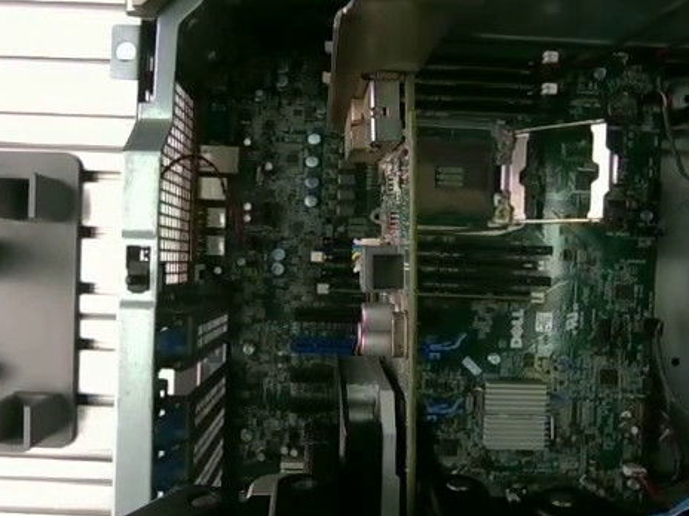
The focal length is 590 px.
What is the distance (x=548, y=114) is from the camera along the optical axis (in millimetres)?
395

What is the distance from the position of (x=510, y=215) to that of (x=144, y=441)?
0.265 m

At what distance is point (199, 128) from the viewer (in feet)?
1.209

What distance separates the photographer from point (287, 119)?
0.393 metres

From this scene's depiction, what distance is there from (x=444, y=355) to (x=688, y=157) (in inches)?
8.69

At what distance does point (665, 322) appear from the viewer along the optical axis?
41.0cm

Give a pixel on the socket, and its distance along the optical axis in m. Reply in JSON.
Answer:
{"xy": [517, 172], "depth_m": 0.384}

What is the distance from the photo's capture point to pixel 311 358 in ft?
1.290

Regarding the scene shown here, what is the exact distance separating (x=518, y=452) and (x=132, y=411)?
26.5cm

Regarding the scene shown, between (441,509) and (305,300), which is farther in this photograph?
(305,300)

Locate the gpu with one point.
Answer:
(386, 246)

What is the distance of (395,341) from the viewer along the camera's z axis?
0.463ft

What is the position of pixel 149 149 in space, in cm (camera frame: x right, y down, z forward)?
(-8.2, -4.6, 24.4)

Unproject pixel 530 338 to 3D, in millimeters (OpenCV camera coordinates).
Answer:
(126, 55, 395)

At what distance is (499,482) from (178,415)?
0.751 ft

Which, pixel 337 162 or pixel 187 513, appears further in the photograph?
pixel 337 162

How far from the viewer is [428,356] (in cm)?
38.8

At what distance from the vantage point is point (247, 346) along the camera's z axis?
39.3 cm
